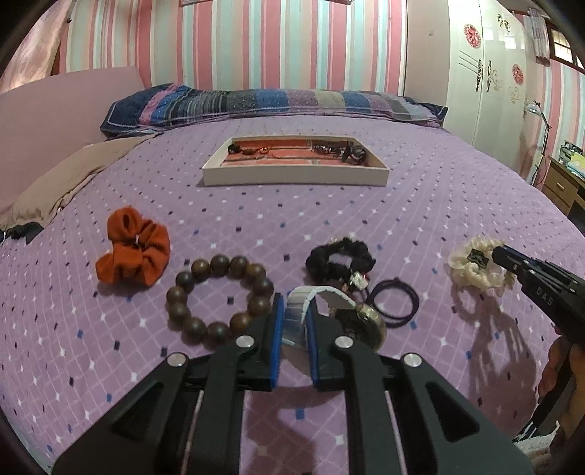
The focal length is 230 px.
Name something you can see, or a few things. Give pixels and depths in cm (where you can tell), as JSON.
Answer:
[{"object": "pillow", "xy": [274, 104], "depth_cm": 103.6}, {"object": "black scrunchie", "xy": [340, 261]}, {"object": "bedspread", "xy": [366, 219], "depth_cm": 29.3}, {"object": "watch", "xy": [360, 322], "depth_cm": 12.4}]

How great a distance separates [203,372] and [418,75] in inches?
85.34

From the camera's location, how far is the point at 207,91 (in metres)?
1.42

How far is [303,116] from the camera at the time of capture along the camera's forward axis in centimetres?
101.9

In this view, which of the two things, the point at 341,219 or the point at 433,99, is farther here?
the point at 433,99

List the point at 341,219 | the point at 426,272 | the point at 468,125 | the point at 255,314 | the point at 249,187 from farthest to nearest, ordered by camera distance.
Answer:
the point at 468,125 > the point at 249,187 > the point at 341,219 > the point at 426,272 > the point at 255,314

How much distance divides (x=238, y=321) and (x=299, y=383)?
6.5 cm

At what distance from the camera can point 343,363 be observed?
6.7 centimetres

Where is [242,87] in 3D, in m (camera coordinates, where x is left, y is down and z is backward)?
(0.401, -1.202, -1.459)

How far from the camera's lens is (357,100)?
1.11 meters

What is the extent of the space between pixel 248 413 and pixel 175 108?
1358mm

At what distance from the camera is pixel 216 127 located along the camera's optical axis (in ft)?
2.74

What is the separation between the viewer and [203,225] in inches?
10.77

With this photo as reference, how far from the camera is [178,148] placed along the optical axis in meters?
0.60

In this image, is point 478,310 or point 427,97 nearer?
point 478,310

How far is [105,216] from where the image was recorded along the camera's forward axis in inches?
11.77

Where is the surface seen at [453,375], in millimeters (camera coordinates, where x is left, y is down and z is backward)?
(-140, 118, -131)

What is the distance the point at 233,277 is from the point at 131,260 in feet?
0.33
